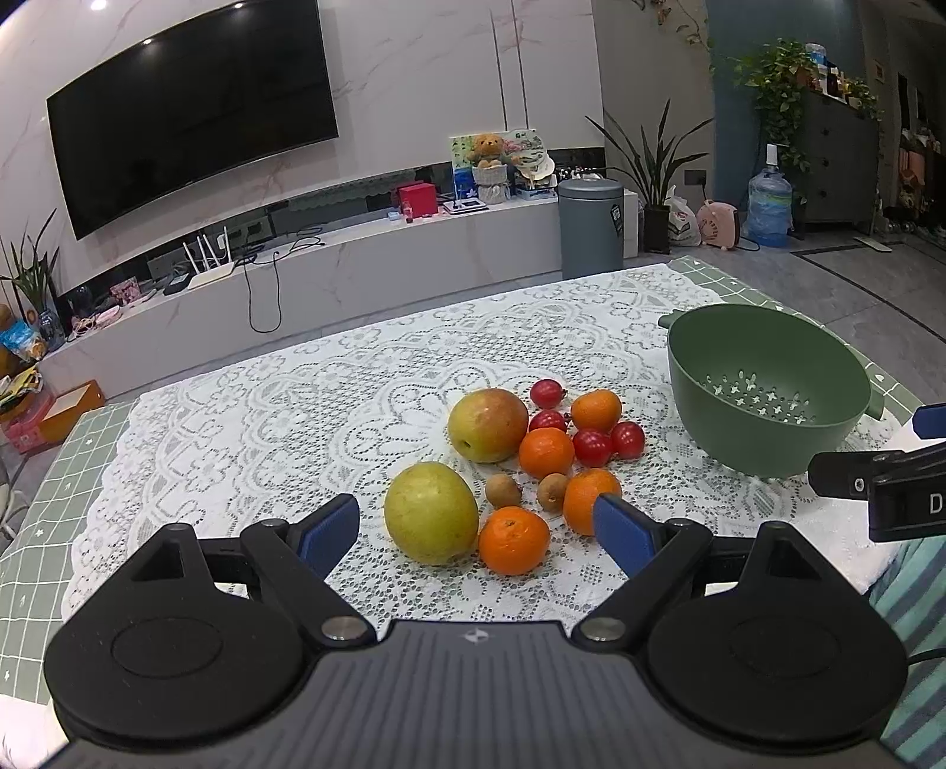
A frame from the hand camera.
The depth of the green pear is 274 millimeters.
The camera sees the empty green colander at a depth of 403 millimeters.
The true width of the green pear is 62 millimeters.
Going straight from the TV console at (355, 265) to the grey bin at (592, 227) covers 890 millimeters.
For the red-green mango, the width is 66 millimeters.
